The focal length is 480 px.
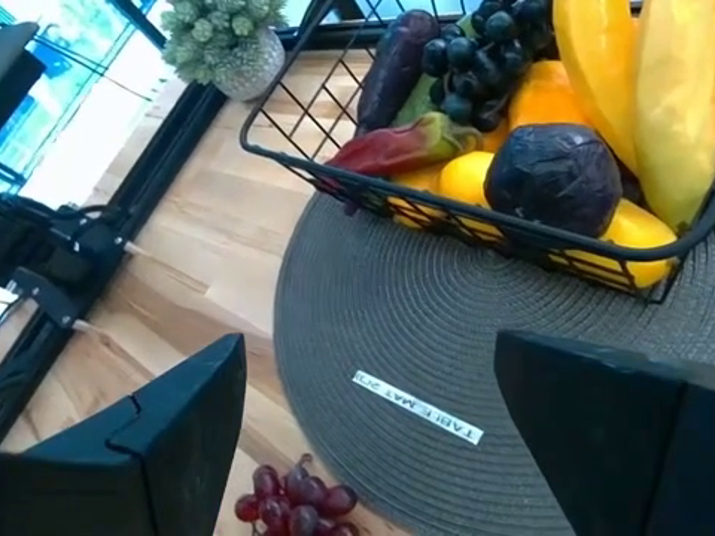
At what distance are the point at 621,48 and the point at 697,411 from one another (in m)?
0.258

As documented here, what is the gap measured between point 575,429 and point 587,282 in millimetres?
246

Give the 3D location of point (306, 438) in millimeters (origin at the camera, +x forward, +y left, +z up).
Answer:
(348, 38, -124)

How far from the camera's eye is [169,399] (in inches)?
2.73

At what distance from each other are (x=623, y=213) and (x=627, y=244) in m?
0.018

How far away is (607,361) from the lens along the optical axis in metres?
0.077

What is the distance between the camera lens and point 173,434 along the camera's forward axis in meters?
0.064

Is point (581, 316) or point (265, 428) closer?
point (581, 316)

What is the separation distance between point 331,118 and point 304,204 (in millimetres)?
107

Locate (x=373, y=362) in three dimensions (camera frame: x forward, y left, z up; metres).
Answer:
(0.351, -0.011, -0.069)

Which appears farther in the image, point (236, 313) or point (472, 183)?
point (236, 313)

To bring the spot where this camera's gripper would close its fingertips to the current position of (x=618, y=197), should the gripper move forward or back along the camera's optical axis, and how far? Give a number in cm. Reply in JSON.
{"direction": "forward", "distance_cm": 11.9}

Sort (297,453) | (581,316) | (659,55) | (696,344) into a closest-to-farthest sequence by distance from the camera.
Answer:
(659,55), (696,344), (581,316), (297,453)

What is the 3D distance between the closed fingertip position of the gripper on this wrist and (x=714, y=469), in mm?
65

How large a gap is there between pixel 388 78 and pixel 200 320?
0.278 m

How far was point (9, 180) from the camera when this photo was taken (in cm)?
315.8

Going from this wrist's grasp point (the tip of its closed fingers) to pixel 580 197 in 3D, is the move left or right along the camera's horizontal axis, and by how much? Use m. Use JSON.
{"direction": "right", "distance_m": 0.095}

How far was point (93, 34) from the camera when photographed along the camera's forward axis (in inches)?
117.95

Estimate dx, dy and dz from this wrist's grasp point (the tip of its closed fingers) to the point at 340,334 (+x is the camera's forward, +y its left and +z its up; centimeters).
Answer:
(26.6, 1.7, -3.3)

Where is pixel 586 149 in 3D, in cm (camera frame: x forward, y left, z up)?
(22.0, -10.1, 5.3)

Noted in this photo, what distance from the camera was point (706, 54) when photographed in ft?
0.737

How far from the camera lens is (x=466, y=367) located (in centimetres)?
31.9

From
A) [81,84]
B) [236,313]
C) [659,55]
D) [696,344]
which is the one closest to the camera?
[659,55]

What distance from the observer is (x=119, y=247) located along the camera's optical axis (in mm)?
551

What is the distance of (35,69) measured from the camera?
2.640ft

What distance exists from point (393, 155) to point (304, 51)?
338mm

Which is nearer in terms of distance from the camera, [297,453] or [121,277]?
[297,453]
